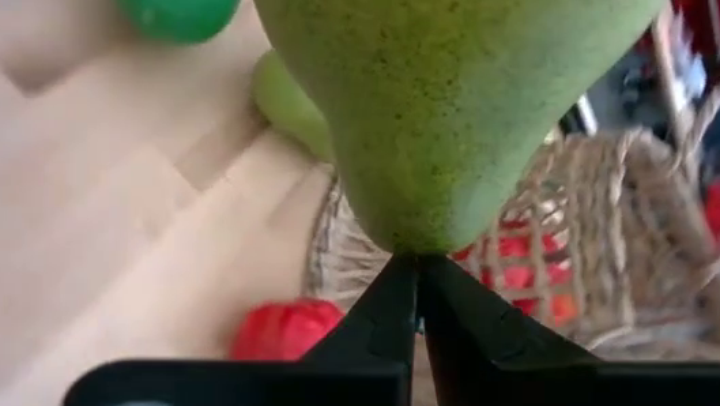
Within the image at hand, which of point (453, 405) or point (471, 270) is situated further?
point (471, 270)

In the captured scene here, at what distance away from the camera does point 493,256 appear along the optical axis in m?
0.291

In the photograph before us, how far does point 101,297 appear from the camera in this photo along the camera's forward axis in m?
0.233

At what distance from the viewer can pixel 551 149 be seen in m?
0.345

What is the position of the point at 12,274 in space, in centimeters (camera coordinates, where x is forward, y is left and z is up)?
(20.8, 16.1, -3.3)

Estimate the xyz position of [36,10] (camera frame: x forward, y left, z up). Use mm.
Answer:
(222, 163, 97)

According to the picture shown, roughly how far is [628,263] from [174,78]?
0.461 metres

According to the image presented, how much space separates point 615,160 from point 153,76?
0.298m

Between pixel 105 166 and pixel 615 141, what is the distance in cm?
32.8

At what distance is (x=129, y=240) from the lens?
0.246 meters

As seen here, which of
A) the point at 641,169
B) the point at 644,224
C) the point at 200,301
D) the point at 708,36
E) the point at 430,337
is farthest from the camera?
the point at 708,36

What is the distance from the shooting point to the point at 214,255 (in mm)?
281

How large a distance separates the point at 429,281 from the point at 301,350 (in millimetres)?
181

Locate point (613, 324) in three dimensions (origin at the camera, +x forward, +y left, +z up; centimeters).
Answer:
(23.1, -13.5, -6.5)

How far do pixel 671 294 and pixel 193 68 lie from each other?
0.470 metres

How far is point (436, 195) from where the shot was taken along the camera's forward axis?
8.6 cm

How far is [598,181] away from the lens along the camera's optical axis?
279 millimetres

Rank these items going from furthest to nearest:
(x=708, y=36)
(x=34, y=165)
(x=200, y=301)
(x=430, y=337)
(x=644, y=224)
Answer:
(x=708, y=36), (x=644, y=224), (x=200, y=301), (x=34, y=165), (x=430, y=337)

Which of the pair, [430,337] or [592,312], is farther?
[592,312]

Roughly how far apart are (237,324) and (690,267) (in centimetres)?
40.6

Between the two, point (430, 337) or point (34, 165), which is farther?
point (34, 165)

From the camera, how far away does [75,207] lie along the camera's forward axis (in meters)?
0.228

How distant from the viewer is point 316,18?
0.071 m
